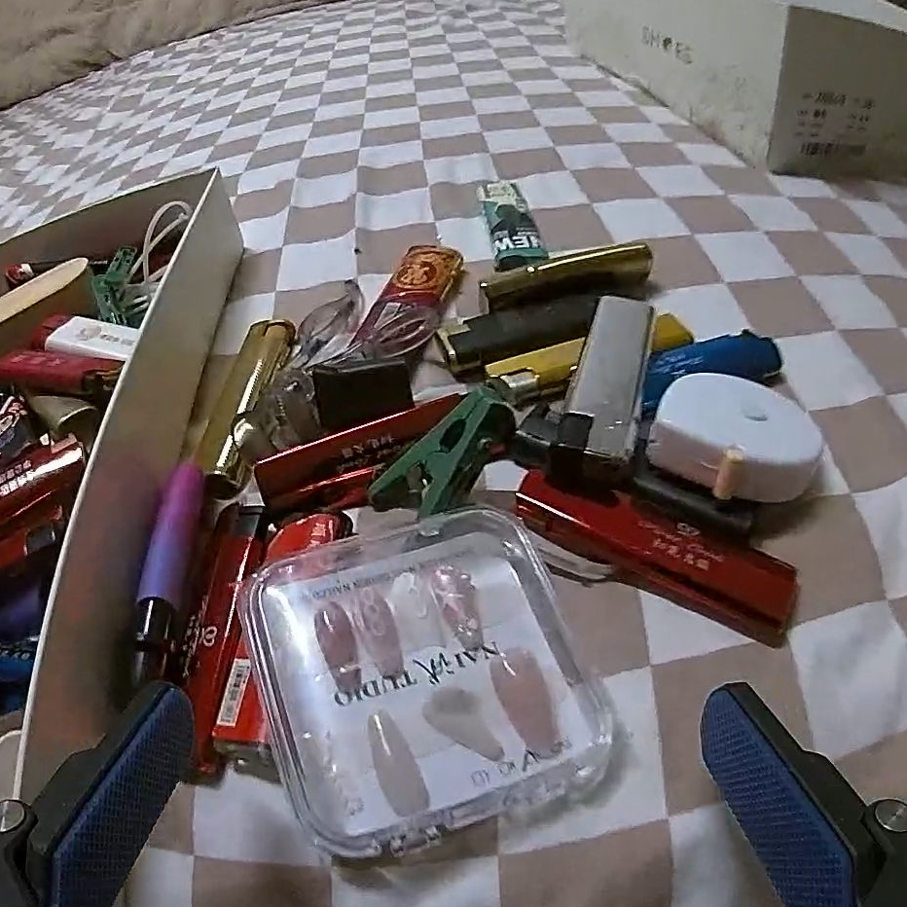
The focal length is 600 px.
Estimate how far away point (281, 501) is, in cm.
17.6
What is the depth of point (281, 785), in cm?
12.2
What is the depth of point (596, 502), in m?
0.159
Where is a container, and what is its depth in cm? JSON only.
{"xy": [425, 686], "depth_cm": 13.6}
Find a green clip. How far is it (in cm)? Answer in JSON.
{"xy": [436, 471], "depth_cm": 15.9}
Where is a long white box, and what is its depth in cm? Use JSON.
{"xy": [139, 445], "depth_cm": 16.9}
